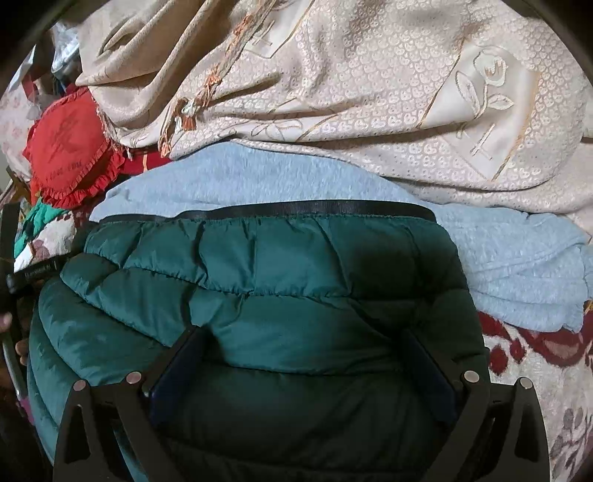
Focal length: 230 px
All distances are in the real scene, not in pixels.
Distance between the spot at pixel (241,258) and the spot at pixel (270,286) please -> 2.2 cm
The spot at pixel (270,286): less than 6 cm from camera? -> no
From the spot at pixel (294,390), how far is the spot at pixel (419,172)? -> 21.5 cm
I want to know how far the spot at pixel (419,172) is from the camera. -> 19.1 cm
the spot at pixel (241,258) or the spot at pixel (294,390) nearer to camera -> the spot at pixel (294,390)
